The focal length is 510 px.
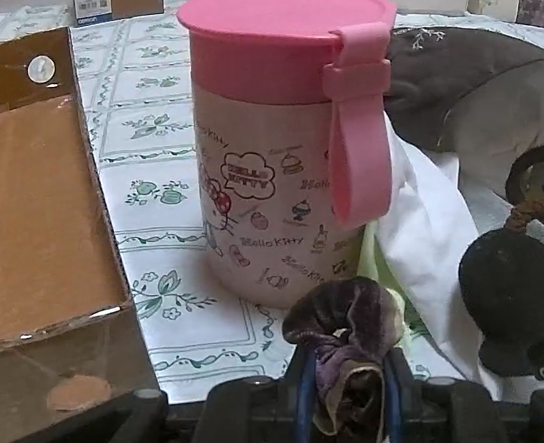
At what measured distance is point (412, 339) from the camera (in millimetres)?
222

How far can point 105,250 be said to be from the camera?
263mm

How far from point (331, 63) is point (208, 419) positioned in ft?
0.41

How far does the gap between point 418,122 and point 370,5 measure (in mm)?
93

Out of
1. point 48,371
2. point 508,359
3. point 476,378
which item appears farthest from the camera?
point 476,378

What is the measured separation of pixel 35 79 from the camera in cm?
39.9

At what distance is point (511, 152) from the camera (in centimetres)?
26.2

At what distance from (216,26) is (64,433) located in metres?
0.14

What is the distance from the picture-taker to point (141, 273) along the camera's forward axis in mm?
258

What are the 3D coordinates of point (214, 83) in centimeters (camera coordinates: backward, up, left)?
(-18.7, 5.2, 2.3)

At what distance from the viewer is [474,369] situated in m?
0.20

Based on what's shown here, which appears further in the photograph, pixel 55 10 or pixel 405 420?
pixel 55 10

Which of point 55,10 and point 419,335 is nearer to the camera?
point 419,335

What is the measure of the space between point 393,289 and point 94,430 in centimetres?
17.1

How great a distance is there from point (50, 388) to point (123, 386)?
0.03 m

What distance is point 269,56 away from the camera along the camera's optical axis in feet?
0.56

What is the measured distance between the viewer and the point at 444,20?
1.985 feet

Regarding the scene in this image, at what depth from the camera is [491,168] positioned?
0.887 feet

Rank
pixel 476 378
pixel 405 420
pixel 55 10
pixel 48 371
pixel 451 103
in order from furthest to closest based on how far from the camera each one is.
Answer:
pixel 55 10, pixel 451 103, pixel 476 378, pixel 48 371, pixel 405 420

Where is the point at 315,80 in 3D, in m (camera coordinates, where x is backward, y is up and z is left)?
(-0.173, 0.050, -0.014)

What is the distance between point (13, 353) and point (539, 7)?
30.22 inches

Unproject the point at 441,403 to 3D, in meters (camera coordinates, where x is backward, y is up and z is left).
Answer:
(-0.094, -0.037, -0.034)

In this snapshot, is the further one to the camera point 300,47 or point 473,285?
point 473,285
